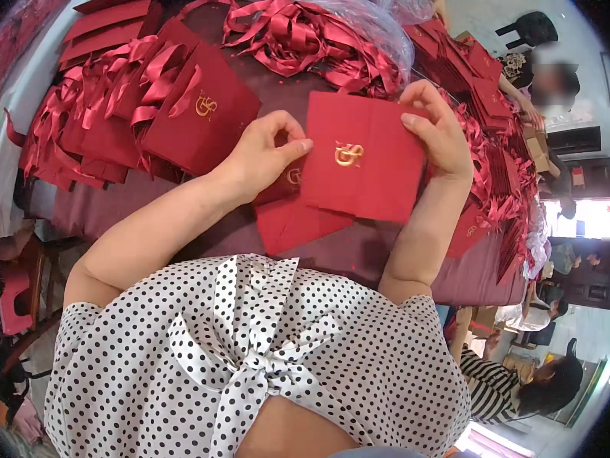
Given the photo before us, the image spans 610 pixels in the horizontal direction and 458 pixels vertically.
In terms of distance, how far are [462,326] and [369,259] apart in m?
0.676

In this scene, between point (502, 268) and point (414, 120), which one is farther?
point (502, 268)

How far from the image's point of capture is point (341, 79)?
1.032 ft

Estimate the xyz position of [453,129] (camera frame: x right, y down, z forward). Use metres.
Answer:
(0.164, -0.109, 0.202)

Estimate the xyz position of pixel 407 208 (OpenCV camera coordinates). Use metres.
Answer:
(0.123, -0.025, 0.260)

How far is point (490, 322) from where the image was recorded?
4.314 feet

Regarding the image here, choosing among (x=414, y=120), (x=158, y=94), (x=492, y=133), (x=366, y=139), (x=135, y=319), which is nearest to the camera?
(x=135, y=319)

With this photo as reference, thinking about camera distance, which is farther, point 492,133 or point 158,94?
point 492,133

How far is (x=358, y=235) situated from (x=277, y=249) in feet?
0.426

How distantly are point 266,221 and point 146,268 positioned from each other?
0.528ft

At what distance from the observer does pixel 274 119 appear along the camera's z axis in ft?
0.732

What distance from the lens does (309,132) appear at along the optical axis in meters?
0.252

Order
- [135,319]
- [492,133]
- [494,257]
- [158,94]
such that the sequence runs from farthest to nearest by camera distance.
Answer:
1. [494,257]
2. [492,133]
3. [158,94]
4. [135,319]

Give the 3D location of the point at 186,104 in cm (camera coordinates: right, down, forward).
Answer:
(-11.3, -12.1, 18.1)

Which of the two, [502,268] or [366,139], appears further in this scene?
[502,268]

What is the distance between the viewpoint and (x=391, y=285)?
33.7 cm

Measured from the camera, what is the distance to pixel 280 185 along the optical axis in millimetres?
297

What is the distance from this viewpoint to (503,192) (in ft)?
1.613

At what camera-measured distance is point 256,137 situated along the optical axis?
0.212m

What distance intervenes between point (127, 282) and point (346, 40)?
456mm

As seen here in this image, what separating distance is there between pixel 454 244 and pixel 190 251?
0.539 metres

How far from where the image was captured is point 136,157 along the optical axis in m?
0.189

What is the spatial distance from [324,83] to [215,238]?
11.57 inches
